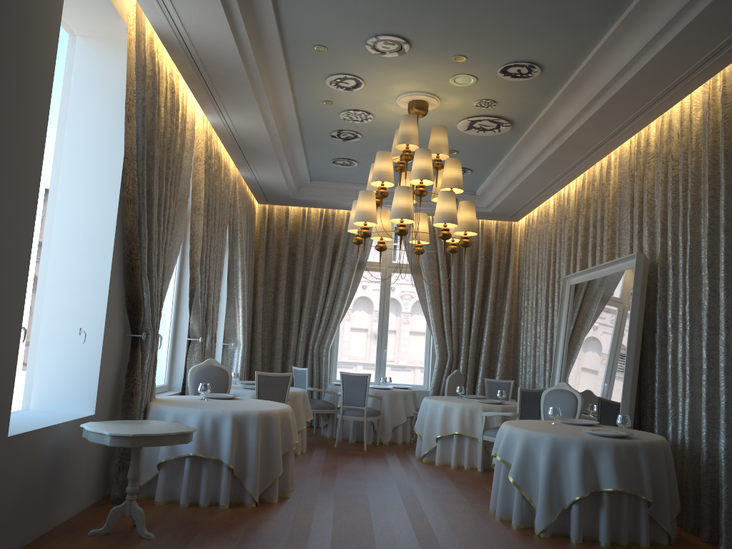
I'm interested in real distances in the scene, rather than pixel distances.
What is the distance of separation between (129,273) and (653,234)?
5411 mm

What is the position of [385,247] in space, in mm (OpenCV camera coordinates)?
(233, -318, 7525)

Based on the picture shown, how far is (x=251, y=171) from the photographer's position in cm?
979

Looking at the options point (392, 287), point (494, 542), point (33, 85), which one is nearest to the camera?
point (33, 85)

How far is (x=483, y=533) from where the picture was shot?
5235mm

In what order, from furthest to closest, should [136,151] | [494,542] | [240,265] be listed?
[240,265] → [136,151] → [494,542]

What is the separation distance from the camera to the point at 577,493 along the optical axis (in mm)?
5152

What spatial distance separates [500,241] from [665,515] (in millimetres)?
7454

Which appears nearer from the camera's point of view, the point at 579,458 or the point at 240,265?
the point at 579,458

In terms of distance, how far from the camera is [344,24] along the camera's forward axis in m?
5.68

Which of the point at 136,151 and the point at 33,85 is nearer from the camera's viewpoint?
the point at 33,85

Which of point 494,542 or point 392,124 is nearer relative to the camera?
point 494,542

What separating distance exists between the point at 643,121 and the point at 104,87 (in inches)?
213

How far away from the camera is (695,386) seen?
585 cm

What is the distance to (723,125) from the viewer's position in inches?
221

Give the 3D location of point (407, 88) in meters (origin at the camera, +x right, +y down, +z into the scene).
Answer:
(0.45, -2.04, 6.96)

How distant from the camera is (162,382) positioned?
800 cm

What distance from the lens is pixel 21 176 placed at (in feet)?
12.7

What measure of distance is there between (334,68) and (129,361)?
11.7 feet

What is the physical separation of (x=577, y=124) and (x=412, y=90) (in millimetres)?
1892

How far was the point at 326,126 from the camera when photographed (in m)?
8.33

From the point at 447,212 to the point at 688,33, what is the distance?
259 cm

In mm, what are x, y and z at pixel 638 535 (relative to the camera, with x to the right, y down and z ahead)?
(2236, 2143, 5198)
